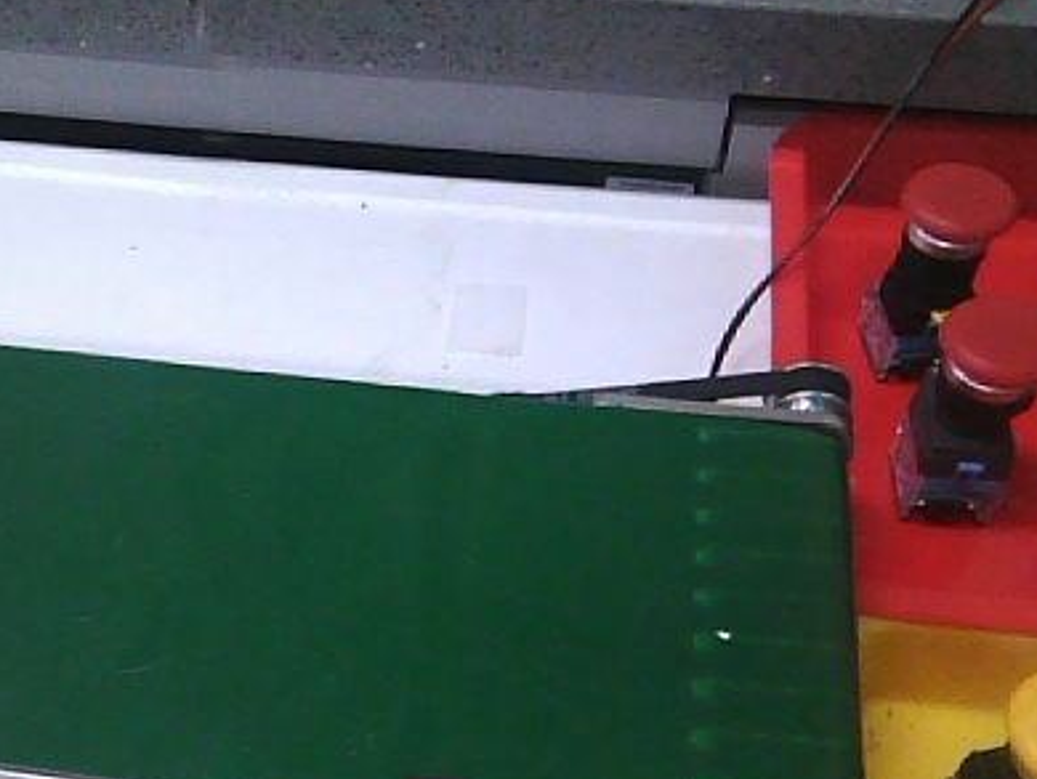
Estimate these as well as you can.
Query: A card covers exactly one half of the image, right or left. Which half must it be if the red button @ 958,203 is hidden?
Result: right
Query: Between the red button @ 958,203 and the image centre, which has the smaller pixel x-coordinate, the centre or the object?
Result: the centre
